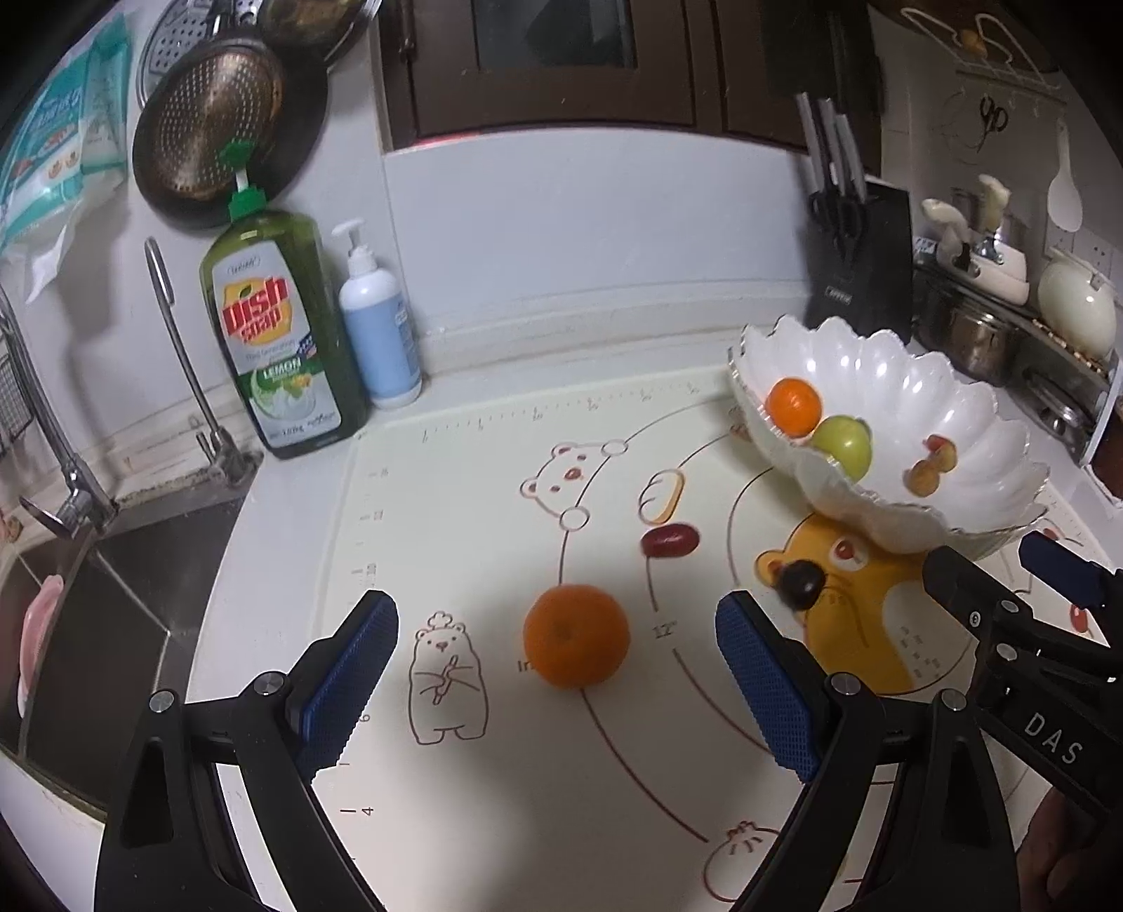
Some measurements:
**Question:** Calculate the distance from the mat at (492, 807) to the orange at (576, 637). In millimeters, please. No need to be exact.
**Answer:** Approximately 88 mm.

**Question:** I'm curious how wide the orange is. In millimeters, please. No need to be exact.
**Answer:** 47 mm, roughly.

**Question:** Estimate the distance from the camera to the mat. In millimeters, please. No need to be exact.
**Answer:** About 144 mm from the camera.

